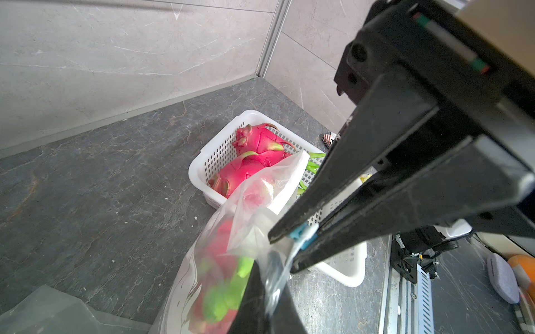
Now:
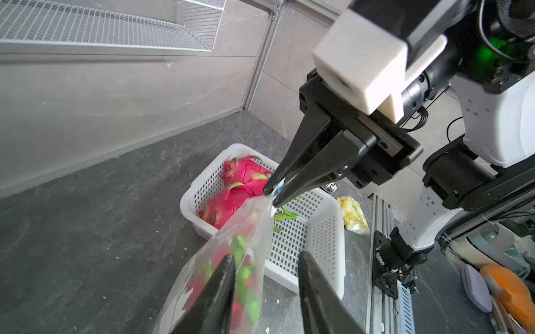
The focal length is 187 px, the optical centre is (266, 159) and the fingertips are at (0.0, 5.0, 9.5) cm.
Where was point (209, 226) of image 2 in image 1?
[220, 196]
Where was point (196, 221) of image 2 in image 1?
[207, 191]
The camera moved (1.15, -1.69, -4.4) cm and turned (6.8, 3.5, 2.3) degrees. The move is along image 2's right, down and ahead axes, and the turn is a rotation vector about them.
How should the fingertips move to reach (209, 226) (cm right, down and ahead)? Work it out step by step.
Same point in image 1: (220, 196)
Lens distortion: small
Without the rotation = (220, 196) rotated by (-6.8, -3.5, -2.3) degrees = (208, 223)
Shift in y = 223 - 226 = -3 px, too small to triangulate
Depth: about 33.3 cm
Right of the camera: about -10.1 cm
Down from the camera: about 11.2 cm
Offset = (right, down, depth) - fingertips = (-10.1, 11.2, 33.3) - (0.0, 5.0, 9.5) = (-10.1, 6.2, 23.8) cm
Would the fingertips close on that exact spot? no
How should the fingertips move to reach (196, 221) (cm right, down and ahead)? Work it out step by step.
Same point in image 1: (207, 191)
Lens distortion: small
Without the rotation = (207, 191) rotated by (-6.8, -3.5, -2.3) degrees = (194, 218)
Shift in y = 218 - 221 = -3 px, too small to triangulate
Depth: about 32.9 cm
Right of the camera: about -12.3 cm
Down from the camera: about 10.3 cm
Offset = (right, down, depth) - fingertips = (-12.3, 10.3, 32.9) - (0.0, 5.0, 9.5) = (-12.3, 5.3, 23.4) cm
Would the fingertips close on that exact spot? no
